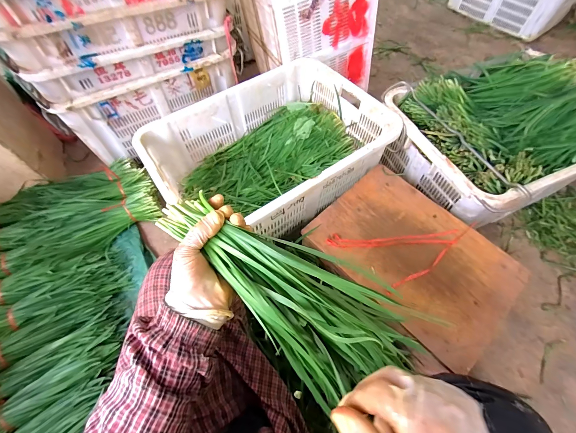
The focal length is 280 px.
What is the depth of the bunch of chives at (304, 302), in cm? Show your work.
Endpoints: (199, 192), (364, 376)
True size: about 28.7 cm
Size in the image = sqrt((364 - 199)^2 + (376 - 192)^2) = 247 px
Distance from the camera = focal length * true size / size in the image = 280 * 28.7 / 247 = 32.5 cm
